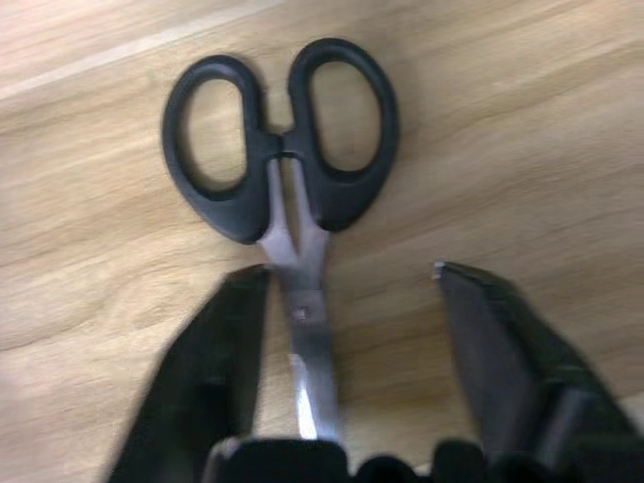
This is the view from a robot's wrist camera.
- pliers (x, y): not found
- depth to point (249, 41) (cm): 11.6
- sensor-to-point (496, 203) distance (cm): 10.9
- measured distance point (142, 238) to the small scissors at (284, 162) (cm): 4.8
